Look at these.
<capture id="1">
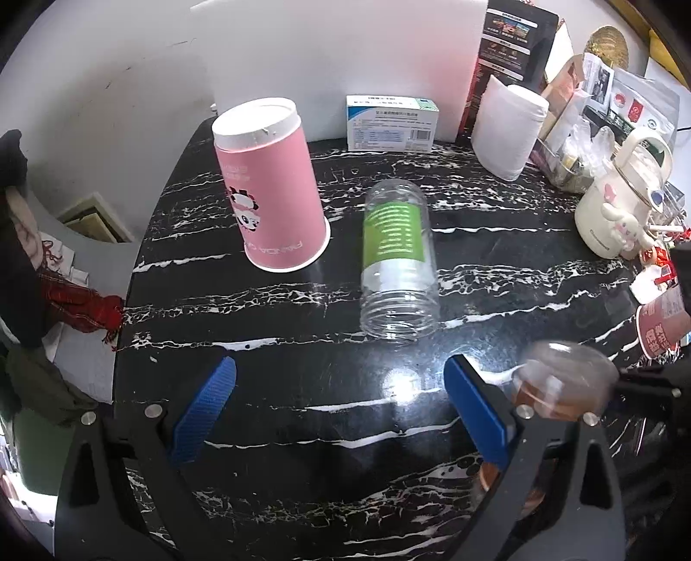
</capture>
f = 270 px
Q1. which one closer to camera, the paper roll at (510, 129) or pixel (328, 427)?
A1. Pixel (328, 427)

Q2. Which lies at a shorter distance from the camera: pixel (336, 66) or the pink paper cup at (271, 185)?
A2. The pink paper cup at (271, 185)

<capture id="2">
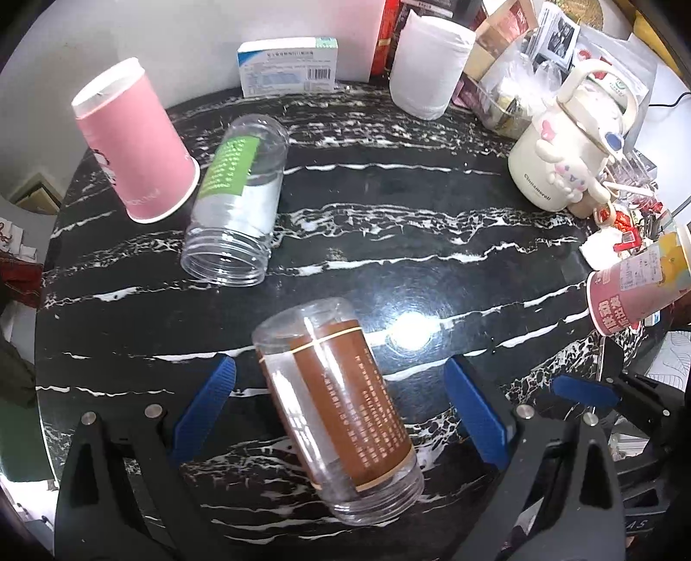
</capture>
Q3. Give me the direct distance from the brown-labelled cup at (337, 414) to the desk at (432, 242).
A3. 16.2 cm

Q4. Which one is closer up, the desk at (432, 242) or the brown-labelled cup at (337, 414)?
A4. The brown-labelled cup

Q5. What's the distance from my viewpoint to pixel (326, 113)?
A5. 27.1 cm

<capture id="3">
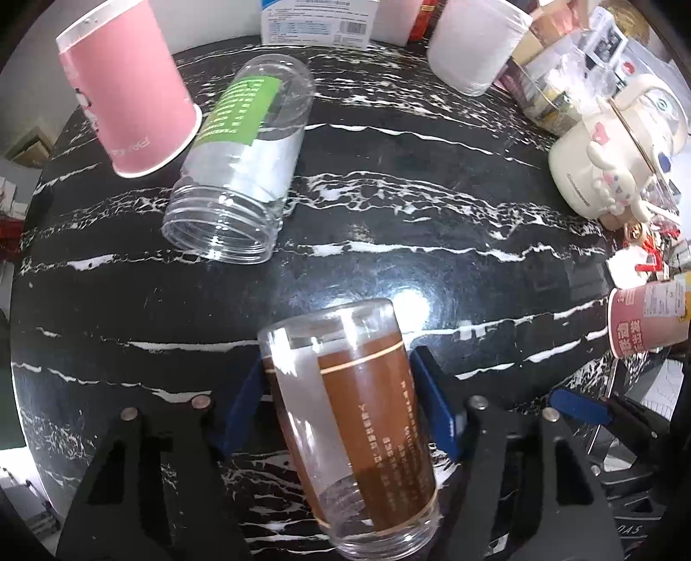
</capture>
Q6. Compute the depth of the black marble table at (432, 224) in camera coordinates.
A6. 17.1 cm

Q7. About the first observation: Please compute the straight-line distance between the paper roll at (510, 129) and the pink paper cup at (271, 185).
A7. 30.9 cm

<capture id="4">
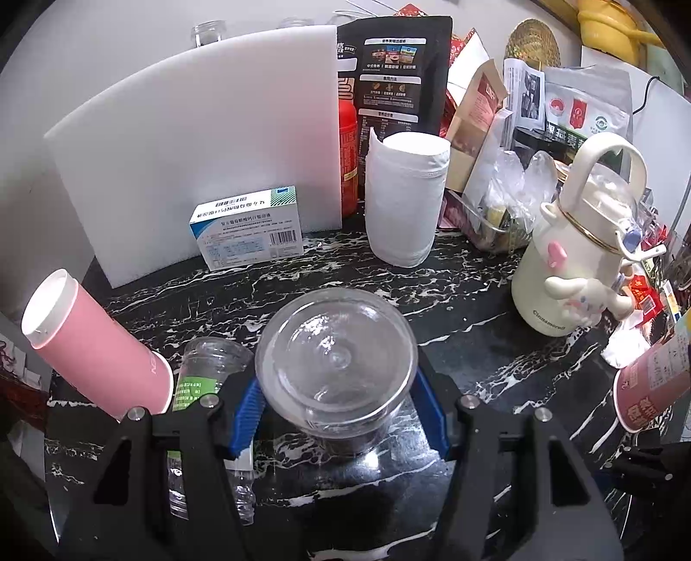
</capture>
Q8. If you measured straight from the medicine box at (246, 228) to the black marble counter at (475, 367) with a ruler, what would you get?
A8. 26.5 cm

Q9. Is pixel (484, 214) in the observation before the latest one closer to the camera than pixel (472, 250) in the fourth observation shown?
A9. Yes

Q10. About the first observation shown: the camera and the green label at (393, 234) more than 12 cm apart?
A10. Yes

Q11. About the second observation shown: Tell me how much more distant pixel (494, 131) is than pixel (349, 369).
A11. 17.4 cm

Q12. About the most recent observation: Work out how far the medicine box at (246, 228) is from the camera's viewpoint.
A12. 27.0 cm

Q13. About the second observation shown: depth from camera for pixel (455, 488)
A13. 14.1 cm

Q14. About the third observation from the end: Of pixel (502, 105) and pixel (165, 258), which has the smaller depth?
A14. Pixel (165, 258)

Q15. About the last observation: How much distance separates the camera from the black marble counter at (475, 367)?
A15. 20.2 cm

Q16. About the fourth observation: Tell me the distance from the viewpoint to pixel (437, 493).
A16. 13.2 cm

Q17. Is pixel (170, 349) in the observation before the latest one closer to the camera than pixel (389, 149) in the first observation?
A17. Yes

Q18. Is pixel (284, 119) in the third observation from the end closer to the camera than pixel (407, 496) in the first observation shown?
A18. No

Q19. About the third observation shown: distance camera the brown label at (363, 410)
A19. 8.3 cm

